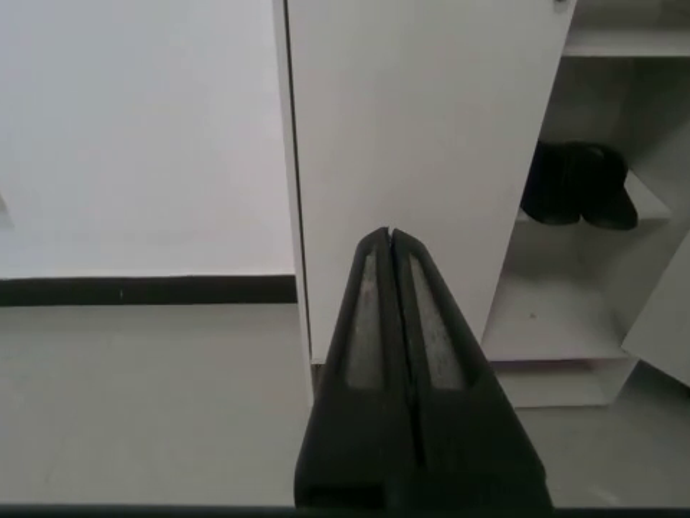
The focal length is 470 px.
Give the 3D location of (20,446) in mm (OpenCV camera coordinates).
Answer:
(-468, 271, 675)

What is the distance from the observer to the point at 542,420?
0.71m

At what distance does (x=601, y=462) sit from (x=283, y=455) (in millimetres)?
459

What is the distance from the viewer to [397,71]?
38.8cm

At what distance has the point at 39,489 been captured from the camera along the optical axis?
63.0cm

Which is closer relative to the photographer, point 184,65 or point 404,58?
point 404,58

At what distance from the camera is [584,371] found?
0.76 metres

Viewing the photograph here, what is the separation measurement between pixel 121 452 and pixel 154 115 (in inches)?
18.91

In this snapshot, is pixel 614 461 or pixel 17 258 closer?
pixel 614 461

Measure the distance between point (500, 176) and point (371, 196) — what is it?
0.420 feet

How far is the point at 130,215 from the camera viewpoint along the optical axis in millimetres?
764

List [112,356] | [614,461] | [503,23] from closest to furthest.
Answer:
[503,23] → [614,461] → [112,356]

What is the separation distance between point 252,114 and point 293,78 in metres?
0.30

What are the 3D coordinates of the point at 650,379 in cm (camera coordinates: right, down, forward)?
(51.3, 20.2, 77.5)

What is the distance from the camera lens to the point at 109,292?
85.0cm

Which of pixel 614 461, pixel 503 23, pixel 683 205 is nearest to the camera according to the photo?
pixel 503 23

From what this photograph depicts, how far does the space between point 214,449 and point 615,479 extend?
57.1 centimetres

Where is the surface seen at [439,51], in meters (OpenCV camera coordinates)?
(0.076, -0.168, 0.380)

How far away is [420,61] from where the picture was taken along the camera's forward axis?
1.261ft

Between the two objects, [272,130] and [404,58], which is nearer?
[404,58]

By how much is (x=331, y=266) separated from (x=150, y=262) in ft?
1.47

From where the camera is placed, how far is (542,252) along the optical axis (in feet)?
2.63

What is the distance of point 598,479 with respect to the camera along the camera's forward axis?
64.9 cm
